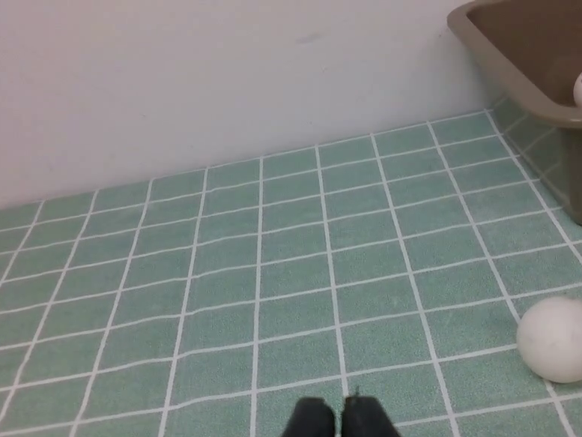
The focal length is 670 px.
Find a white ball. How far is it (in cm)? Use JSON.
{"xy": [563, 330], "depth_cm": 30.4}
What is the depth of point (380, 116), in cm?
55.1
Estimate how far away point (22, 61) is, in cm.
50.1
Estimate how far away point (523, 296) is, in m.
0.368
